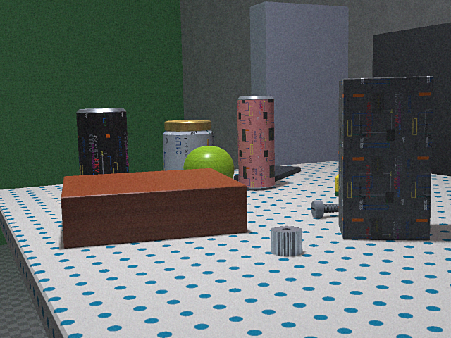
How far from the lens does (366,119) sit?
0.50 metres

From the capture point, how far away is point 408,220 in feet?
1.66

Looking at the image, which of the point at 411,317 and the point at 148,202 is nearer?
the point at 411,317

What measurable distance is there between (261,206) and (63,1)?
3.47m

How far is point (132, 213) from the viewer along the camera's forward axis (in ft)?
1.71

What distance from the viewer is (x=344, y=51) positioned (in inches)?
87.18

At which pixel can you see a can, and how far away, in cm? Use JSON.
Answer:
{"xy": [256, 142], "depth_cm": 78.7}

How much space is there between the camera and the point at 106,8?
3985mm

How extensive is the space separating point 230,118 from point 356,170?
3.70 meters

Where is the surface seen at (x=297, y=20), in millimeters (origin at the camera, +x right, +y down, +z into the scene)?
(269, -560, 2102)

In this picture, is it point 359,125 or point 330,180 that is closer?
point 359,125

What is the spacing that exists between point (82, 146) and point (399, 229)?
424mm

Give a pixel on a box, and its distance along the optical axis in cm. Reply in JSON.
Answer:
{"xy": [385, 158], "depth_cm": 50.2}

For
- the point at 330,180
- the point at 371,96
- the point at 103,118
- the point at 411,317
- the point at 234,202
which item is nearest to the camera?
the point at 411,317

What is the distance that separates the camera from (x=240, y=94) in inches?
160.92

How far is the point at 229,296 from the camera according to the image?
376mm

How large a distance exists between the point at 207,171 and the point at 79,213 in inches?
7.45

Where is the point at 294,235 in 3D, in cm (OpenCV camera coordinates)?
(5.8, 5.5, 46.6)

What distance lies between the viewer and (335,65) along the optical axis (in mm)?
2202
